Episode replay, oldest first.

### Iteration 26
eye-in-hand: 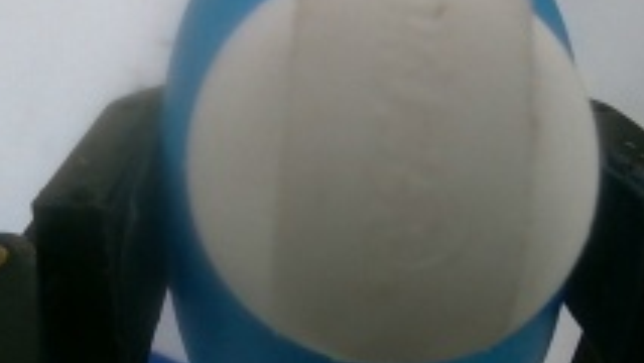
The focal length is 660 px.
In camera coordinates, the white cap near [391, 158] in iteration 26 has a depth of 0.067 m.

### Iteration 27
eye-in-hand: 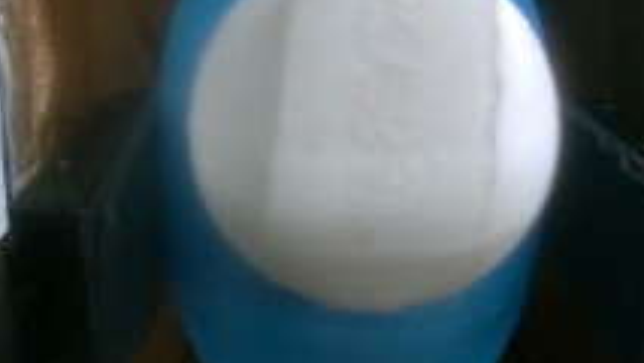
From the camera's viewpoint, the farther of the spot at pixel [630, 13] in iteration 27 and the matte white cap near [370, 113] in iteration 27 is the spot at pixel [630, 13] in iteration 27.
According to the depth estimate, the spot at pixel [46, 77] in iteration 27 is 0.074 m from the camera.
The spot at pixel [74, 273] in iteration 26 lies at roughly 0.075 m from the camera.
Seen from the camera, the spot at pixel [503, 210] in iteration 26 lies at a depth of 0.070 m.
